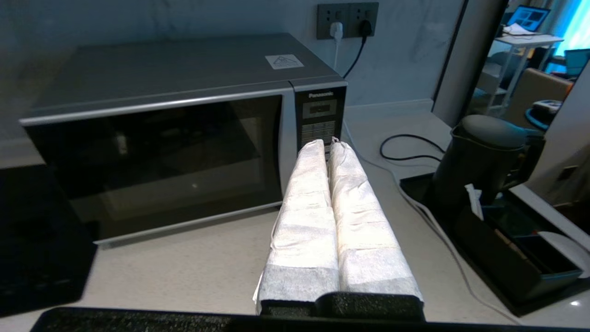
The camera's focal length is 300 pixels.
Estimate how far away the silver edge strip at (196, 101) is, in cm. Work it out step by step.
True size ≈ 36.6 cm
Edges: (20, 122), (292, 90)
Size in the image = √((292 - 20)² + (122 - 90)²) = 274 px
Distance = focal length × true size / size in the image = 300 × 36.6 / 274 = 40.1 cm
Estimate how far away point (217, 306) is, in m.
0.496
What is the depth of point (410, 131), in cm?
88.2
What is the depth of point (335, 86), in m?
0.488
